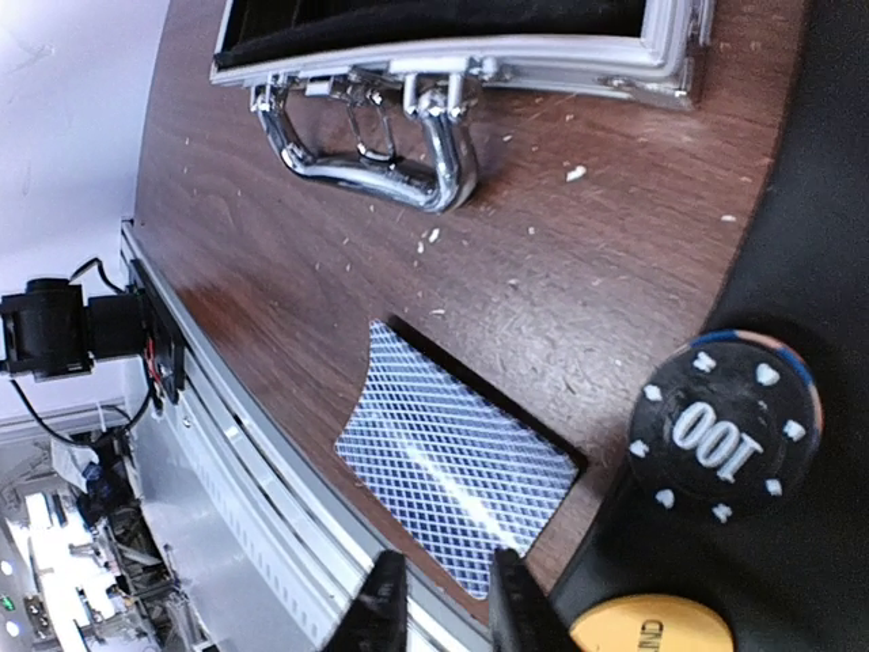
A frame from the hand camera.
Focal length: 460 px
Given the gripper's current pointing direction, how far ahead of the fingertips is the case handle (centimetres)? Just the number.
6.4
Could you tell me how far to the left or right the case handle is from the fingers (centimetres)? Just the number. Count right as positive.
-0.2
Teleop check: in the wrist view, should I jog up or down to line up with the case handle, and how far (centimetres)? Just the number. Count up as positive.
7.2
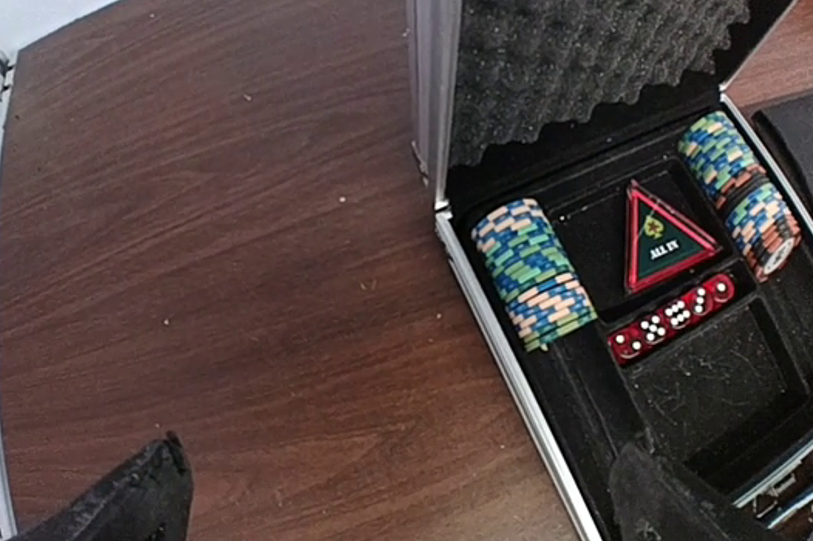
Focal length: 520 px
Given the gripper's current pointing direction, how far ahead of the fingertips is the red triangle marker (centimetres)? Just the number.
17.5
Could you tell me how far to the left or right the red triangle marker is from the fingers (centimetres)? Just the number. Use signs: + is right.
14.9
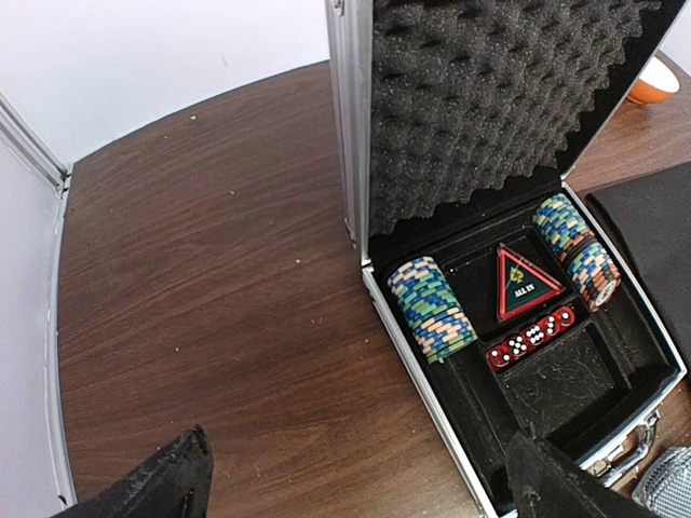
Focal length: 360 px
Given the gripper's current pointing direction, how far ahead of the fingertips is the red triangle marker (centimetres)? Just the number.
18.1
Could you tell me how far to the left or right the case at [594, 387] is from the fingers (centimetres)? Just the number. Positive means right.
18.7
